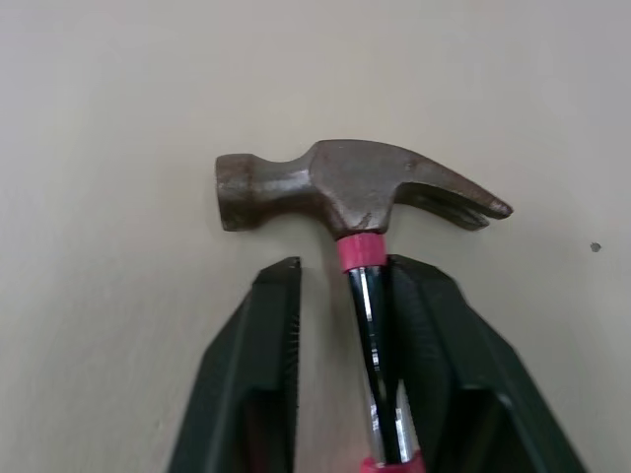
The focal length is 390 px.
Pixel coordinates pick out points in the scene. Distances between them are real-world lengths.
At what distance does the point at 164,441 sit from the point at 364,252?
67 mm

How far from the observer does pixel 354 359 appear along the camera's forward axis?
0.101 m

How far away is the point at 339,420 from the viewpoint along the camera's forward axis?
9.6 cm

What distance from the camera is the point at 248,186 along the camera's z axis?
97mm

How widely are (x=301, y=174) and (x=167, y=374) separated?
61mm

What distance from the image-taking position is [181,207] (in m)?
0.112

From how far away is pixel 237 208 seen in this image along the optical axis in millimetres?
98

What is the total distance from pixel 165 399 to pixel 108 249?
44mm

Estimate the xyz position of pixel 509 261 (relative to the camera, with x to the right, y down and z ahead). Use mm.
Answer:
(59, 8, 115)

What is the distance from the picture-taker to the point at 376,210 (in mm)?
97

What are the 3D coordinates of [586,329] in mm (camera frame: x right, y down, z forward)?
(78, 27, 109)

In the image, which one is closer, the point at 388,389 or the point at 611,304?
the point at 388,389

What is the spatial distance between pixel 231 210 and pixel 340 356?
0.155 feet

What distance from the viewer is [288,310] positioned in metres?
0.074

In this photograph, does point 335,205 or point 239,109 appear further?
point 239,109

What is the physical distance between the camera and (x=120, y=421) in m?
0.094

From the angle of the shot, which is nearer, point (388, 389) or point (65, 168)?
point (388, 389)

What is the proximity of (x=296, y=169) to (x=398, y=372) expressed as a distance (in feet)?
0.180

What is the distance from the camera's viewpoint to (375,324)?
0.090 metres

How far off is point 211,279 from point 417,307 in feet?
0.187

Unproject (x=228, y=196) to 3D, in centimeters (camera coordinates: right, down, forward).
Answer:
(-2.1, -1.0, 9.6)
